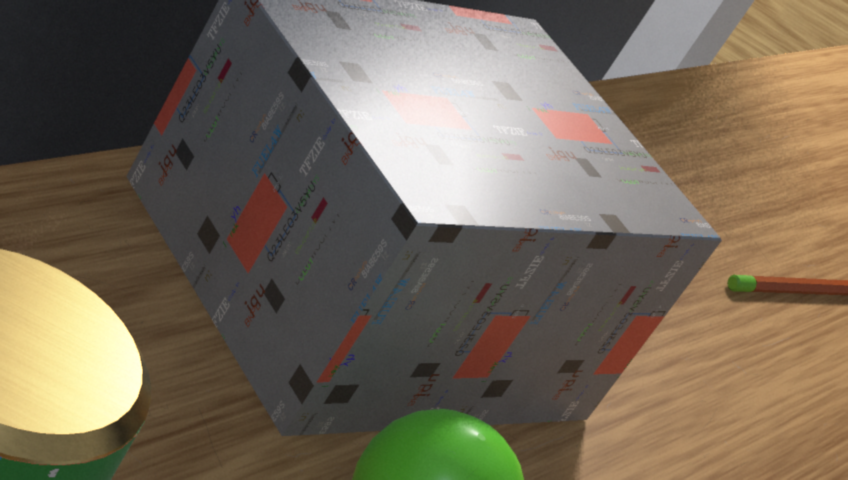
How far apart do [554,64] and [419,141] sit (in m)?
0.13

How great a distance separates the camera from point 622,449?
2.352ft

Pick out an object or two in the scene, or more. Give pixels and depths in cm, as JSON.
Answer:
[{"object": "box", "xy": [412, 214], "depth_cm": 57.1}]

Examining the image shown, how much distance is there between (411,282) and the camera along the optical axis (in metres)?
0.59

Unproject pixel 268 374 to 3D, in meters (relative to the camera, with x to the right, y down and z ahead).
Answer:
(-0.053, 0.046, 0.621)

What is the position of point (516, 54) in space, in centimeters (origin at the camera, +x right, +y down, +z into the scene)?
(3.6, -7.3, 70.9)

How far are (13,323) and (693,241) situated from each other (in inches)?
12.86

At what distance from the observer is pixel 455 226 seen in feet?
1.90

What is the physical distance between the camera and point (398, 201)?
0.57 metres

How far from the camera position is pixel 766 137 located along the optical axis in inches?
41.49

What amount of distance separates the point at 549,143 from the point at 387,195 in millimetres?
103

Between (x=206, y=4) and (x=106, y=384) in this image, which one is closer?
(x=106, y=384)

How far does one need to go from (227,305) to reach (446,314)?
0.08 metres

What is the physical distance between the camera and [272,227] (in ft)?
2.04

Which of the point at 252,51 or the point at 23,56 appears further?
the point at 23,56

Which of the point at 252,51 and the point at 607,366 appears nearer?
the point at 252,51

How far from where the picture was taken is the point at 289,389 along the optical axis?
0.61 meters

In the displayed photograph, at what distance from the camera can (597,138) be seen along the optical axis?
0.69 m
